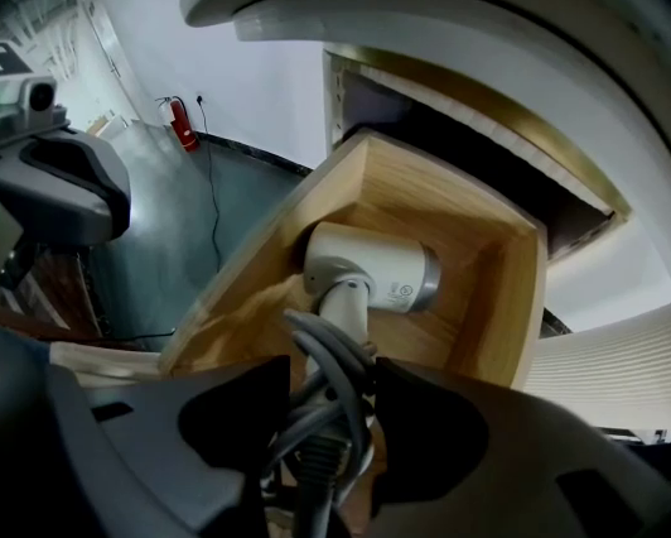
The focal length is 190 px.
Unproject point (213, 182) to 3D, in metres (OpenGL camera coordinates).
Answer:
(-0.706, 0.500, -0.940)

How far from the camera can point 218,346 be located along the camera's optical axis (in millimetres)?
141

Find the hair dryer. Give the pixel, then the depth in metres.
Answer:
(370, 273), 0.151 metres

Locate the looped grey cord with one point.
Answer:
(327, 339)

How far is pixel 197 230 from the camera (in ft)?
2.714

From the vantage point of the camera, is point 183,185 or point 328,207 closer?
point 328,207

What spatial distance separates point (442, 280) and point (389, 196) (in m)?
0.120

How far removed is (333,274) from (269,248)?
0.054 meters

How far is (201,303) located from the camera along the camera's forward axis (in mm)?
114

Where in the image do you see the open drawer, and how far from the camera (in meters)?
[495,288], 0.164 meters

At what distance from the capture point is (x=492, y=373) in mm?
111

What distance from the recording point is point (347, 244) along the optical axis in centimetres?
15.4

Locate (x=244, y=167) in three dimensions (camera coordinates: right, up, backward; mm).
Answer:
(-537, 596, -979)

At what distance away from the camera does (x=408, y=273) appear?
0.151m

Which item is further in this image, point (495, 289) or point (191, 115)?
point (191, 115)

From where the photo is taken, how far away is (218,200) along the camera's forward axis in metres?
0.895

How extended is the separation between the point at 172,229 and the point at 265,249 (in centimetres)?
109.9

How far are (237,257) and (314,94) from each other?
78.1 cm

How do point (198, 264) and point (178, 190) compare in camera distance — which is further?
point (178, 190)

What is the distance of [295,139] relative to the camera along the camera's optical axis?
2.636 feet
